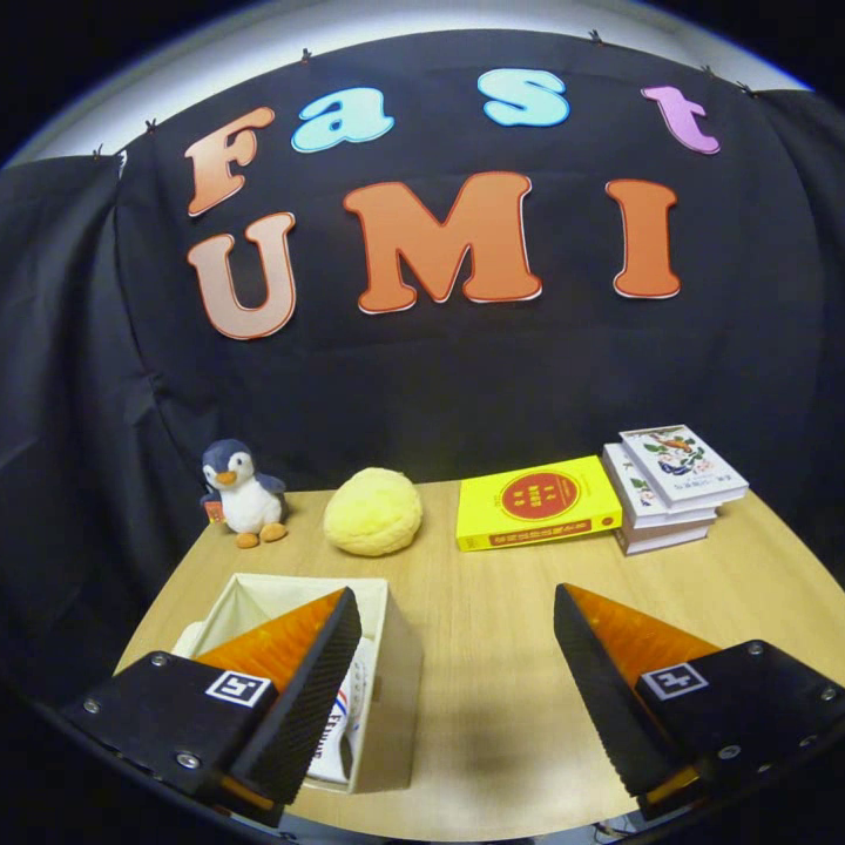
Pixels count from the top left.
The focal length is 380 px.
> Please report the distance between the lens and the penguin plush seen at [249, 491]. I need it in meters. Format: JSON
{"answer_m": 0.644}
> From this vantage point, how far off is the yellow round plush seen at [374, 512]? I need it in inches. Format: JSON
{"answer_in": 22.0}
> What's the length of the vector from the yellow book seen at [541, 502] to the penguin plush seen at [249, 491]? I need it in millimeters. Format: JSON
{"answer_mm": 525}
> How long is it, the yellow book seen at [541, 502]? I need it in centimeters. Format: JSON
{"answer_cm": 25.9}
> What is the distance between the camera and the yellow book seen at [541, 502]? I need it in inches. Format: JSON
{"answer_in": 23.7}
